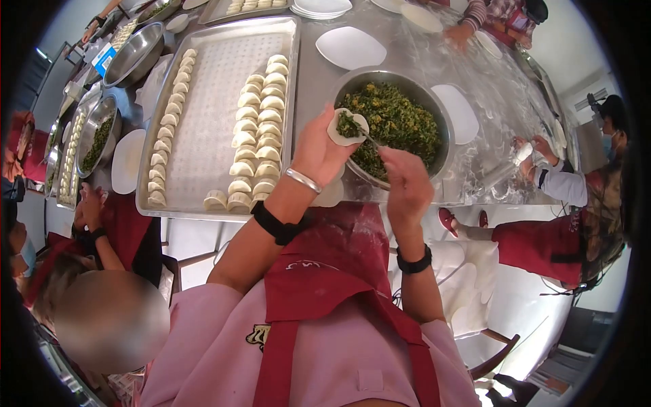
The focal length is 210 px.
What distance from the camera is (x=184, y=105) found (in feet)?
1.449

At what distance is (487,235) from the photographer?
0.824 m

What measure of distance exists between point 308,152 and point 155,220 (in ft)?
2.097

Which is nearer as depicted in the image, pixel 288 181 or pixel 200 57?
pixel 288 181

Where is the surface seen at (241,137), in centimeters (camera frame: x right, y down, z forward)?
(-17.0, -12.4, 41.6)

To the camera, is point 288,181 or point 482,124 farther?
point 482,124

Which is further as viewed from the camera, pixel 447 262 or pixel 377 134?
pixel 447 262

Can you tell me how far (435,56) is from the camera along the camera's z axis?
53.2cm

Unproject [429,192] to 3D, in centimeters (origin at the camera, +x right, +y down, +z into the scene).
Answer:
(15.0, -0.4, 25.7)

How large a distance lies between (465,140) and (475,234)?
736mm

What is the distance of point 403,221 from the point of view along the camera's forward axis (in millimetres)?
278

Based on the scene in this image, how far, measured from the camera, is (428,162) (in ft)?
1.357

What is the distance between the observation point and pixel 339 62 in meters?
0.454

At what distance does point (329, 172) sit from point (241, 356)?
0.801ft

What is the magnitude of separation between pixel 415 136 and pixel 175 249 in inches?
52.46

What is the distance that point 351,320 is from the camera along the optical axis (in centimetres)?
20.3

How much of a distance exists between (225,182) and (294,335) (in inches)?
13.77

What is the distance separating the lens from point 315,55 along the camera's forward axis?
49.0cm

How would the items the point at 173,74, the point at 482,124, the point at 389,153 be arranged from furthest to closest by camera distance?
the point at 482,124 > the point at 173,74 > the point at 389,153

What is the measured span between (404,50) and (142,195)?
0.872 m

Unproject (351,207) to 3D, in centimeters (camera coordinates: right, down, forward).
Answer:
(7.9, 3.2, 52.4)

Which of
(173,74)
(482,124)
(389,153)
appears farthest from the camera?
(482,124)

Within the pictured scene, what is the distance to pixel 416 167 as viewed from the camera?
0.819 feet
